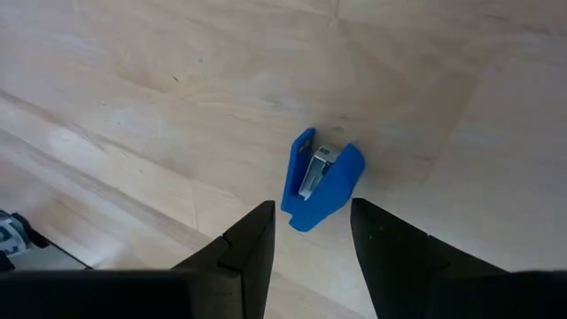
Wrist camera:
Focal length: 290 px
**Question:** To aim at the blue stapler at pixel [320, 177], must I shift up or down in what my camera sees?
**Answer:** Up

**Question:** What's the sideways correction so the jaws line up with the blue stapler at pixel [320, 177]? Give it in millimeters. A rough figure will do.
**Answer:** Right: 3 mm

